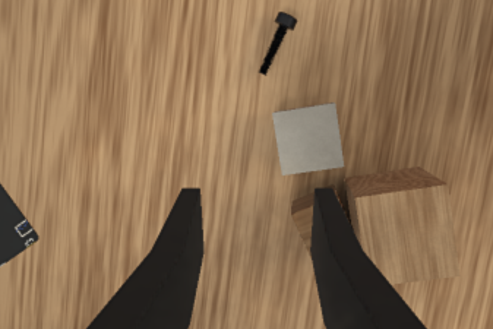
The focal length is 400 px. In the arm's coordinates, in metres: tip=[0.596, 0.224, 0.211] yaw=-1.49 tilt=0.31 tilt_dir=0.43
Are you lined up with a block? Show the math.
Block: pixel (307, 139)
Going straight down, the gripper lands at: (279, 156)
Gap right in the picture ≈ 0.015 m
Gap up in the picture ≈ 0.013 m
Picture right, in the arm's axes = (cos(yaw), sin(yaw)) = (cos(-1.49), sin(-1.49)) = (0.081, -0.997)
Picture up, in the arm's axes = (-sin(yaw), cos(yaw)) = (0.997, 0.081)
Move = gap right × picture right + gap up × picture up = 0.015 × (0.081, -0.997) + 0.013 × (0.997, 0.081) = (0.014, -0.014) m
Target = tip + move = (0.596, 0.224) + (0.014, -0.014) = (0.610, 0.210) m
Length of the move = √(0.014² + (-0.014)²) = 0.01980 m
Lined up (within 0.02 m)? 0.01980 < 0.02, so yes
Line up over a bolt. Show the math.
Bolt: pixel (277, 40)
Going straight down, the gripper lands at: (279, 156)
Gap right in the picture ≈ -0.002 m
Gap up in the picture ≈ 0.065 m
Picture right, in the arm's axes = (cos(yaw), sin(yaw)) = (cos(-1.49), sin(-1.49)) = (0.081, -0.997)
Picture up, in the arm's axes = (-sin(yaw), cos(yaw)) = (0.997, 0.081)
Move = gap right × picture right + gap up × picture up = -0.002 × (0.081, -0.997) + 0.065 × (0.997, 0.081) = (0.065, 0.007) m
Target = tip + move = (0.596, 0.224) + (0.065, 0.007) = (0.661, 0.231) m
Length of the move = √(0.065² + 0.007²) = 0.065 m
Lined up before the move (within 0.02 m)? 0.065 ≥ 0.02, so no
